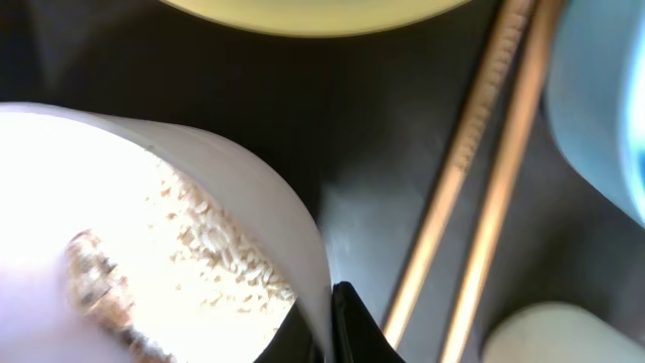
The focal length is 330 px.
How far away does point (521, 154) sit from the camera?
12.2 centimetres

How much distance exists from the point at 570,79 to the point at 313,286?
3.88 inches

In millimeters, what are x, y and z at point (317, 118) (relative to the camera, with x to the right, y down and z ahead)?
(-2, -23, 116)

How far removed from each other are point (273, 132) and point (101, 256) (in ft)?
0.26

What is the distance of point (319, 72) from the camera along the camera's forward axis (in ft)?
0.36

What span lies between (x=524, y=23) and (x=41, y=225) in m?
0.17

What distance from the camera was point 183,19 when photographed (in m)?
0.10

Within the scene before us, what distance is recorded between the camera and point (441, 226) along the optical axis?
0.428 ft

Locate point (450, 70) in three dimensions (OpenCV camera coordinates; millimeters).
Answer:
(43, -39, 112)

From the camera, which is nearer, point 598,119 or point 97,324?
point 598,119

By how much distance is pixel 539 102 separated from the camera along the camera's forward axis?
0.375 ft

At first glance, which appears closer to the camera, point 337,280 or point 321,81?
point 321,81

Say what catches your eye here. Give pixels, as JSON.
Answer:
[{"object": "white bowl", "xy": [151, 232]}]

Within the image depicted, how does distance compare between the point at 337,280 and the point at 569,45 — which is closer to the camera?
the point at 569,45

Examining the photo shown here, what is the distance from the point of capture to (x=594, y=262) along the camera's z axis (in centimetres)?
13.9

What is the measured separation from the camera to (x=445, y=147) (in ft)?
0.40

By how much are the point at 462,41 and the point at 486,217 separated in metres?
0.07

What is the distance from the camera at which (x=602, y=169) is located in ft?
0.30
